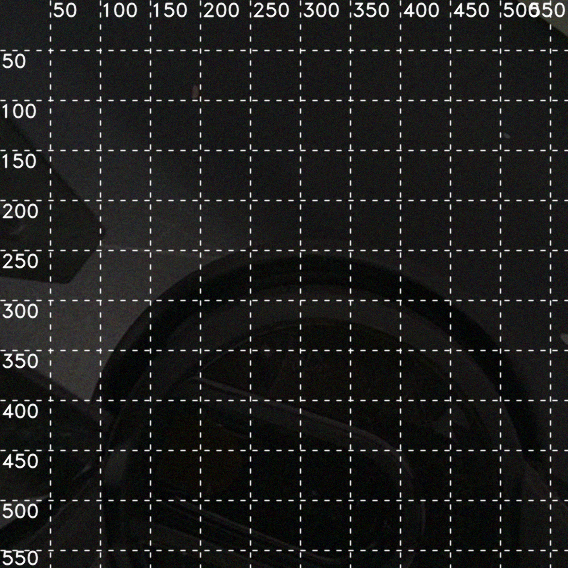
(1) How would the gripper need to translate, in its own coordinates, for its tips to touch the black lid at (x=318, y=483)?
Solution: Right 0.1 cm, up 0.6 cm, back 0.4 cm.
